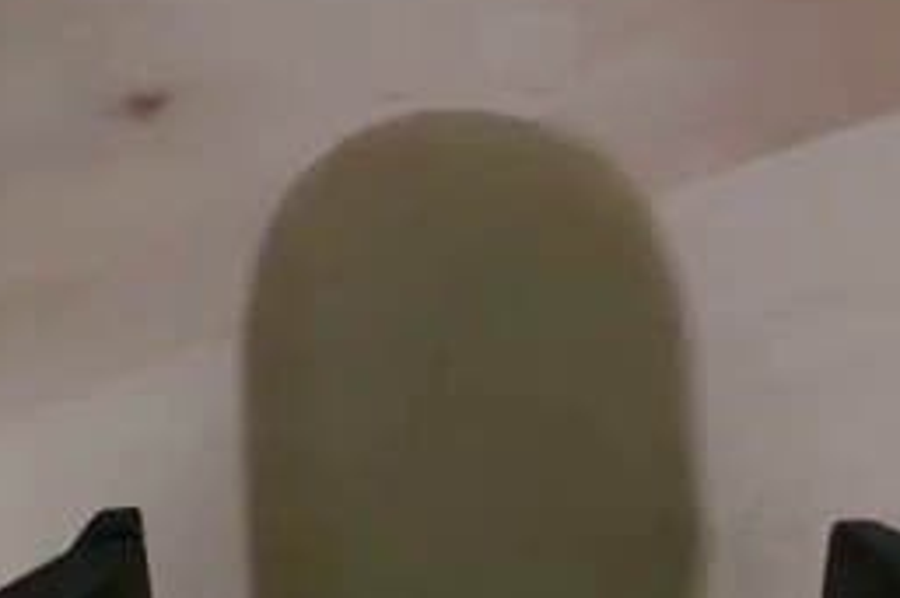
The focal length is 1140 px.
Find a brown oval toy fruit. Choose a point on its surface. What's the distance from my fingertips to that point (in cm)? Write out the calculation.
Where the fingertips would meet: pixel (485, 563), depth ≈ 11.0 cm
Brown oval toy fruit: pixel (467, 452), depth ≈ 14.5 cm
Forward = object depth - fingertip depth = 14.5 - 11.0 = 3.5 cm
Right of the fingertips ≈ 0.1 cm
Down from the fingertips ≈ -0.8 cm
Straight-line distance = sqrt(forward^2 + right^2 + down^2) = sqrt(3.5^2 + 0.1^2 + (-0.8)^2) = 3.6 cm
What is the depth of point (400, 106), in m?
0.149
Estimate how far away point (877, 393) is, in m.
0.148
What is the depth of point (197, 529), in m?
0.146
